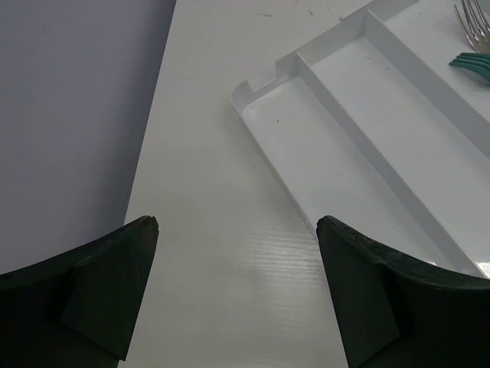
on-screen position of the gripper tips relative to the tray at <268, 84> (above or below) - below
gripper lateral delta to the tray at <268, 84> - right: 1.1 inches
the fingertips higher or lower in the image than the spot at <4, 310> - higher
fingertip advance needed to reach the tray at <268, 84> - 7.7 inches
